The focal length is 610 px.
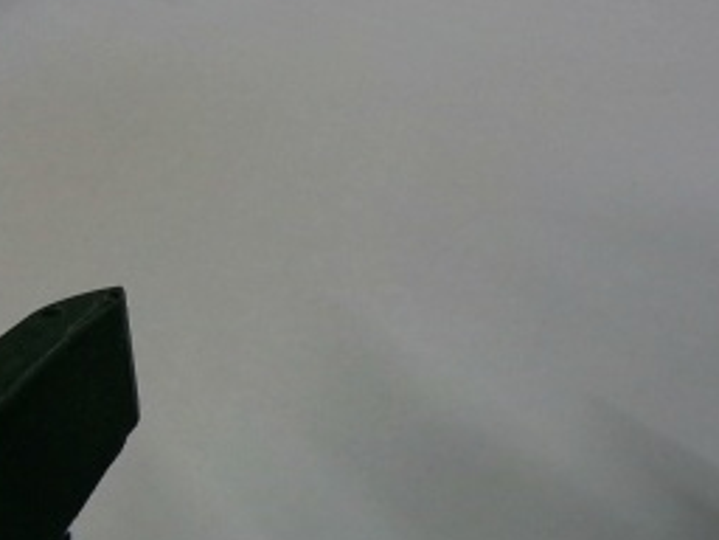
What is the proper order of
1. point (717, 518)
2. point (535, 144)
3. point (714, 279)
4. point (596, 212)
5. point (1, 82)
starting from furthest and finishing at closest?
point (1, 82) > point (535, 144) > point (596, 212) > point (714, 279) > point (717, 518)

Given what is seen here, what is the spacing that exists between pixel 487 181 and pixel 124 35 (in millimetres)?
208

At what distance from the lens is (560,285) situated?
144 millimetres

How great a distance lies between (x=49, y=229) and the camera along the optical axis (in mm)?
205

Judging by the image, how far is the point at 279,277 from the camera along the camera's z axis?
0.547ft

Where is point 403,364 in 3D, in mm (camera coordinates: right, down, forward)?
(10, 22, 141)

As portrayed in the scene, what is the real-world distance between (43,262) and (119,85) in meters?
0.099

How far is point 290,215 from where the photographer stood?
7.15 inches

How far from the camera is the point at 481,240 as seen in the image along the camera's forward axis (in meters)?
0.159

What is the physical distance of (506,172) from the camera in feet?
0.567

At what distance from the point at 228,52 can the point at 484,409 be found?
19.3cm

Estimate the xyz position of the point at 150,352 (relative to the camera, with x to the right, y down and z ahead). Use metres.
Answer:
(-0.054, 0.022, 0.160)

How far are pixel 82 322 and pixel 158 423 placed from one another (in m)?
0.073

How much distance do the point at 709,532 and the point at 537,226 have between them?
7.9 centimetres

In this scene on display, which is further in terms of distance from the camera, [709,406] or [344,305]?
[344,305]

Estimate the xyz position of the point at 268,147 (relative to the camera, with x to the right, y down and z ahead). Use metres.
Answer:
(-0.031, -0.041, 0.206)

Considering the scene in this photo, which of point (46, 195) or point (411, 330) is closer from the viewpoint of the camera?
point (411, 330)

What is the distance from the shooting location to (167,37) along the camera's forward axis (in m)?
0.277

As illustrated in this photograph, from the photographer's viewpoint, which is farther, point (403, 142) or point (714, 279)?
point (403, 142)

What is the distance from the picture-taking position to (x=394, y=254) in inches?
6.40

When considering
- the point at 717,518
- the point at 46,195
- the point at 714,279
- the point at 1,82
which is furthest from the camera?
the point at 1,82

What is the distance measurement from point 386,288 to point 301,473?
0.050 metres

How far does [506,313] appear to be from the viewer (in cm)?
14.3
